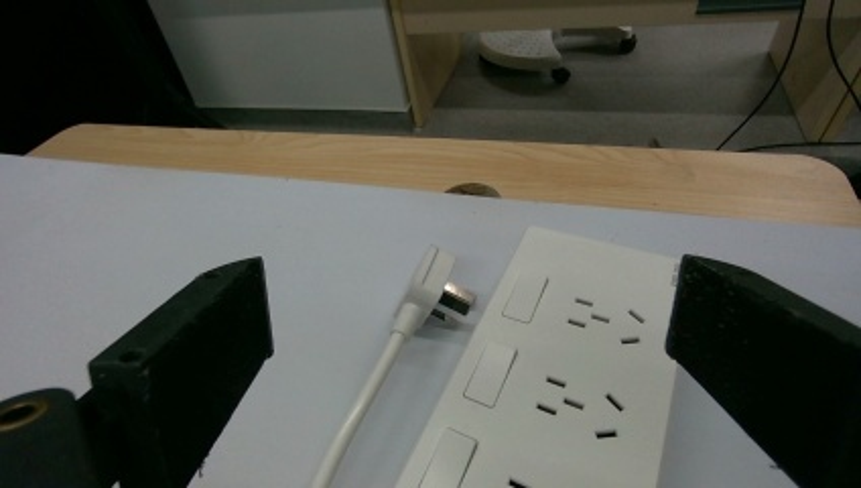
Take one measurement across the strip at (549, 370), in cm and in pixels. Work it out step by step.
Real size ≈ 8.7 cm
Edge pixels: (461, 356), (673, 392)
Apparent size = √((673 - 461)² + (392 - 356)²) = 215 px
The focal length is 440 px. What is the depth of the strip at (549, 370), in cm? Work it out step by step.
Distance = focal length · real size / apparent size = 440 · 8.7 / 215 = 17.8 cm
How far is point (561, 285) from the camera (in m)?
0.22
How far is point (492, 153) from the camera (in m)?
0.39
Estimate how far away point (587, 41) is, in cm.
187.9
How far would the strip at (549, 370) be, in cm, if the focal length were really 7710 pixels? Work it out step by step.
Distance = focal length · real size / apparent size = 7710 · 8.7 / 215 = 312.0 cm
